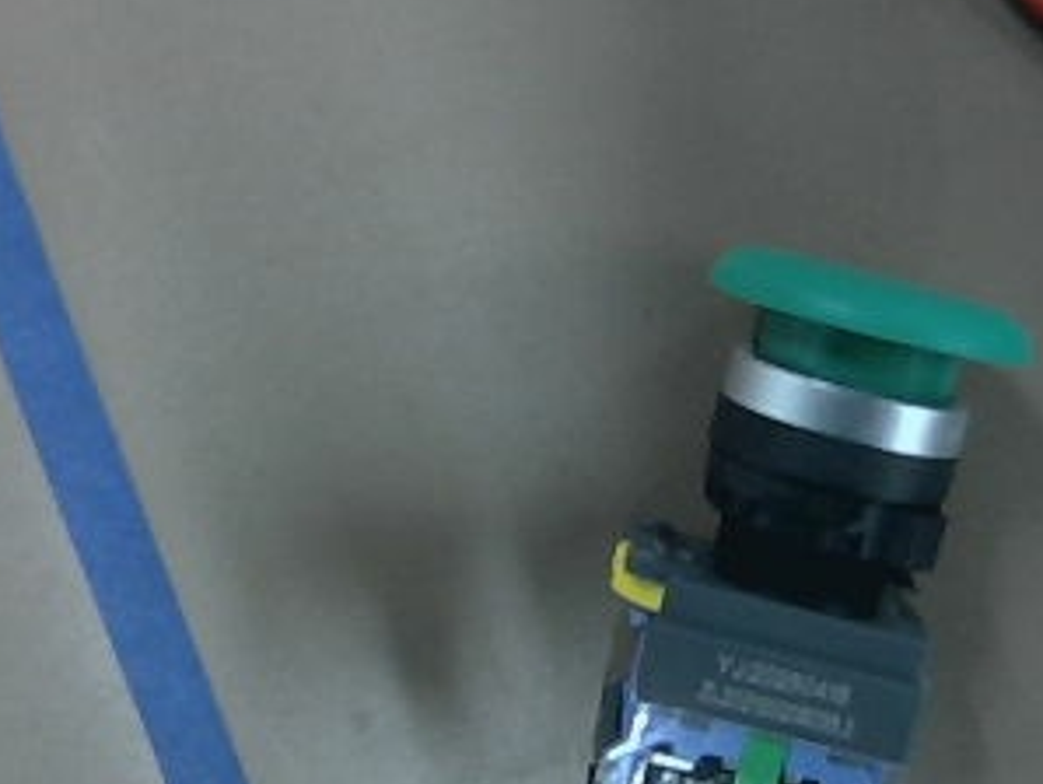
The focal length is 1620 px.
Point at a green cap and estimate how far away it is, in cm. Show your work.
Location: (855, 327)
Edges: (853, 387), (882, 279)
Size in pixels = sqrt((882 - 853)^2 + (387 - 279)^2) = 112 px
Physical size: about 1.3 cm
Depth = focal length * physical size / size in pixels = 1620 * 1.3 / 112 = 18.8 cm
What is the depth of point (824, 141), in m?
0.209
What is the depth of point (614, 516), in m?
0.213
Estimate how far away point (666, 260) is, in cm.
21.0
